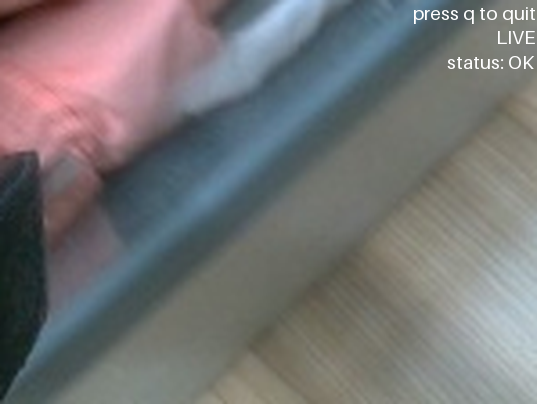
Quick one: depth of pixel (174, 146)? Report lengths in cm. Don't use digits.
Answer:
Twenty-two centimetres
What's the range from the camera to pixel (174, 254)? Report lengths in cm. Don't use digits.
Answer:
Thirteen centimetres
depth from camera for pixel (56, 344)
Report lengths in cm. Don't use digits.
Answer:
Thirteen centimetres
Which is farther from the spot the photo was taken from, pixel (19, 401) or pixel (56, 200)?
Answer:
Pixel (56, 200)
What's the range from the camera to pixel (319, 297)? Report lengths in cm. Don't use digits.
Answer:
Twenty-one centimetres
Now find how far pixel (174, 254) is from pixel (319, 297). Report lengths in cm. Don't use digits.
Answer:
Nine centimetres
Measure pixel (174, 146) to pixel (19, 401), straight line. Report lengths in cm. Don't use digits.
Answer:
Ten centimetres
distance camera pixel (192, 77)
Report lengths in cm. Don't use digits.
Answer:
Eighteen centimetres
